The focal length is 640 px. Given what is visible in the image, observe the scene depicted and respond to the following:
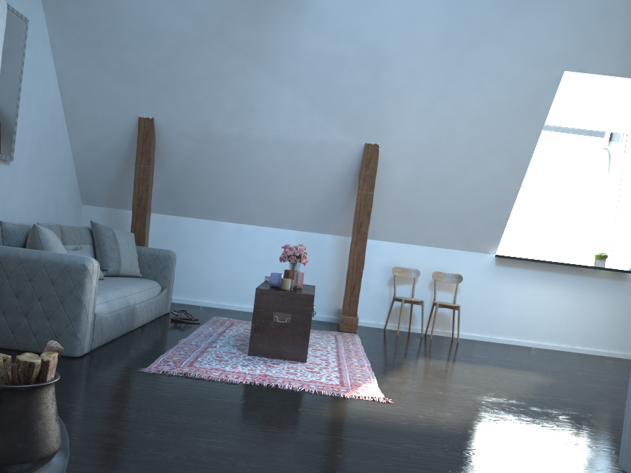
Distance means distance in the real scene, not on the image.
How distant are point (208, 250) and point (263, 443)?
4465mm

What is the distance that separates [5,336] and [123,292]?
3.75 ft

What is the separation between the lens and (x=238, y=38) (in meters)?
5.61

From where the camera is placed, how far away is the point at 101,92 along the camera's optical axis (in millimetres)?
6070

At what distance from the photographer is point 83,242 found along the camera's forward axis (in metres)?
5.38

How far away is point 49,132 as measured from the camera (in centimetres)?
599

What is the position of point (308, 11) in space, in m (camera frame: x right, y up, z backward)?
(-0.06, 1.90, -5.41)

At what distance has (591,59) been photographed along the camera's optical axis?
5488 mm

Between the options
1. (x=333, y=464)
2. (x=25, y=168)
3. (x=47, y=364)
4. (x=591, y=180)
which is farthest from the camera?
(x=591, y=180)

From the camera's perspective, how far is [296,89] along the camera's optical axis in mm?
5887

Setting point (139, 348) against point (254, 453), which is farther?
point (139, 348)

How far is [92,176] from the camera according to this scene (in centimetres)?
673

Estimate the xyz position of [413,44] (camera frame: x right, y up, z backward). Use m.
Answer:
(0.84, 1.65, -5.53)

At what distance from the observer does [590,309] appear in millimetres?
6965

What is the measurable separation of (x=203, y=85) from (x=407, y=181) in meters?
2.20

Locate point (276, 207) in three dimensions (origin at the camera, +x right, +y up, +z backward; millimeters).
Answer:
(-419, 314, -6796)

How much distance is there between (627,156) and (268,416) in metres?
5.76

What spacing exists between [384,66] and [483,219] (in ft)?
6.62

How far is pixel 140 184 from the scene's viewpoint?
631 cm

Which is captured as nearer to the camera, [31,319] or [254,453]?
[254,453]

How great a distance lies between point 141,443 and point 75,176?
191 inches

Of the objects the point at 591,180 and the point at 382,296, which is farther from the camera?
the point at 591,180

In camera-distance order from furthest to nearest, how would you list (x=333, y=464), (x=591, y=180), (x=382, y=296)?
(x=591, y=180), (x=382, y=296), (x=333, y=464)
